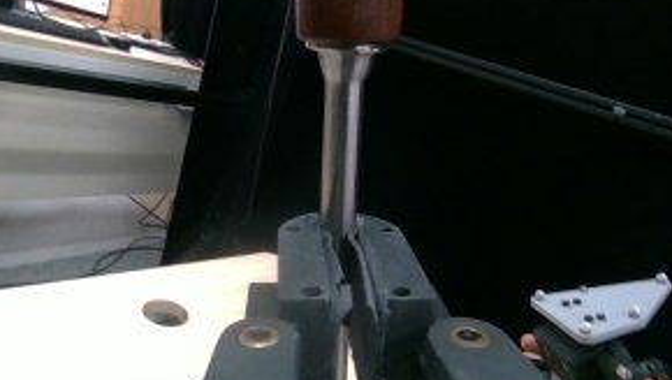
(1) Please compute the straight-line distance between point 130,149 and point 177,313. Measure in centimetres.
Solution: Somewhere around 130.8 cm.
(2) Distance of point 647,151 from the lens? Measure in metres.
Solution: It's roughly 1.066 m from the lens.
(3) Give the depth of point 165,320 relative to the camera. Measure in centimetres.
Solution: Maybe 50.0 cm.
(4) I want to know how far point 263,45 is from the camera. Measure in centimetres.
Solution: 143.1 cm, roughly.
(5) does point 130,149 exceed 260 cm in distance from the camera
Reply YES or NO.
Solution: NO
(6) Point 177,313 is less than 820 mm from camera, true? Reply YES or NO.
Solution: YES
